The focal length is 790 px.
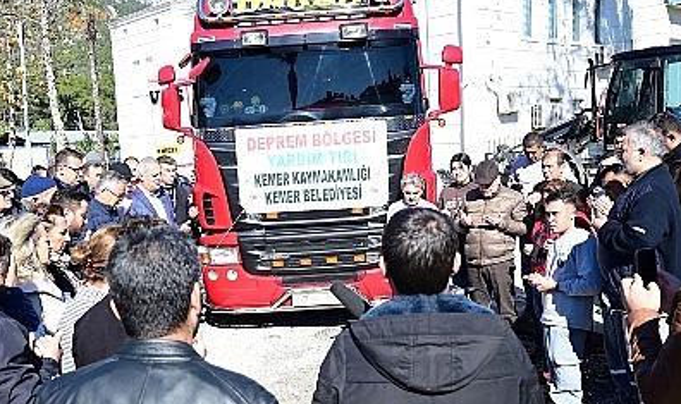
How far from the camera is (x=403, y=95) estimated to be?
819 centimetres

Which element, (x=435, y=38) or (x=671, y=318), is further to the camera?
(x=435, y=38)

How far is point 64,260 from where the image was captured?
5.58 m

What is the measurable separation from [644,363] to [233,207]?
594cm

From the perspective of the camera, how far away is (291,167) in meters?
7.98

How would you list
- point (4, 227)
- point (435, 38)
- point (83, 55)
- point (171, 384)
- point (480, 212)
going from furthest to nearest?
point (83, 55) → point (435, 38) → point (480, 212) → point (4, 227) → point (171, 384)

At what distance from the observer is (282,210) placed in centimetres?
806

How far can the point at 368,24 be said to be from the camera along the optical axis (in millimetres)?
8088

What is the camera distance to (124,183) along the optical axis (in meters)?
8.30

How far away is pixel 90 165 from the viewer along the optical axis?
1005 centimetres

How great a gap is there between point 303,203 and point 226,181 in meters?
0.83

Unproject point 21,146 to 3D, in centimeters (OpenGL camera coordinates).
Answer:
(-1696, 293, -4117)

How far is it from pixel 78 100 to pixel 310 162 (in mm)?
49656

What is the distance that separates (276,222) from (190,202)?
8.63ft

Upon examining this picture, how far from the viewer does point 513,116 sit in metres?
24.1

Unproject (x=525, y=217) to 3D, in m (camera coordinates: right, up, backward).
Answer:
(1.68, -0.14, -7.29)

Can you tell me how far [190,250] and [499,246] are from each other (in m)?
5.37

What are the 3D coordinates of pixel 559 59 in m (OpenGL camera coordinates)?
(6.98, 4.55, -25.65)

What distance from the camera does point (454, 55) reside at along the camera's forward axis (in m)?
8.27

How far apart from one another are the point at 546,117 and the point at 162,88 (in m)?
19.0

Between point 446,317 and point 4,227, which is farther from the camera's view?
point 4,227

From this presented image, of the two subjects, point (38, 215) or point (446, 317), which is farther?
point (38, 215)

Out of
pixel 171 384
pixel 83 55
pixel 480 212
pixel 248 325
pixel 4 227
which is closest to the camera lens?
pixel 171 384
